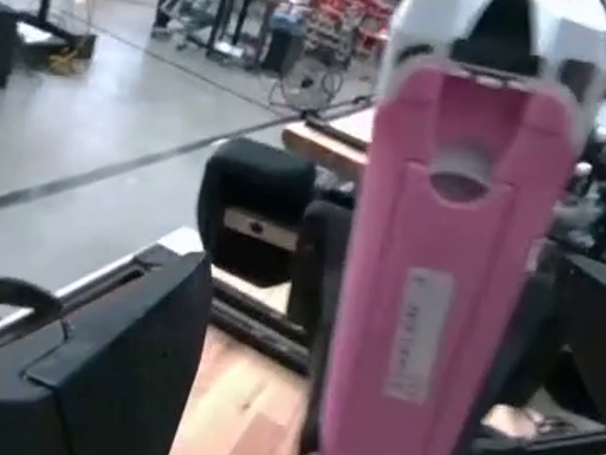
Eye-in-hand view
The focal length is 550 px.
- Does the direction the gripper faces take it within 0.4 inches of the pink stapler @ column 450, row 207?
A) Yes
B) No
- B
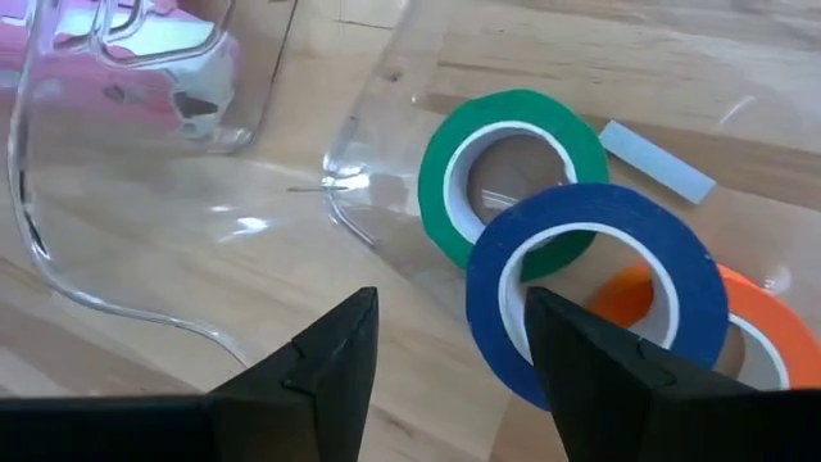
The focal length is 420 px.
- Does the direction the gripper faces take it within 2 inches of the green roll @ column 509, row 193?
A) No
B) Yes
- B
